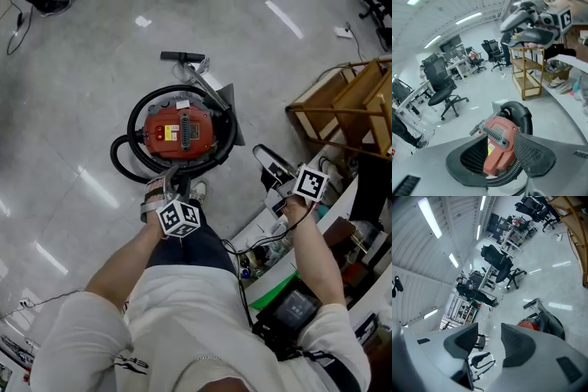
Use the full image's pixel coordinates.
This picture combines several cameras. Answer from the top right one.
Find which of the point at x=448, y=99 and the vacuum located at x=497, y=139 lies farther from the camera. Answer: The point at x=448, y=99.
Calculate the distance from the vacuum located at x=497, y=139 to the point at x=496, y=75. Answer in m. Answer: Around 2.027m.
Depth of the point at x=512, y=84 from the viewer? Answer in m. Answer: Around 1.398m.
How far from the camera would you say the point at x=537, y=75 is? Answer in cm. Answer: Around 98.8cm.
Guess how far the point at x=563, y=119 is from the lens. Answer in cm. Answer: Around 51.7cm.
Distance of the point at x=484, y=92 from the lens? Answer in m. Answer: Around 1.529m.
